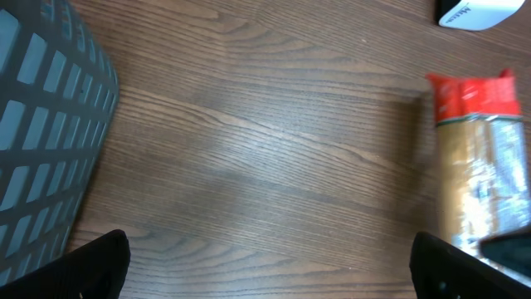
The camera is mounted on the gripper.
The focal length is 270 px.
The displacement from the fingertips to the white barcode scanner in the end-effector frame is 11 inches to the right, 3 inches up and 13 inches forward.
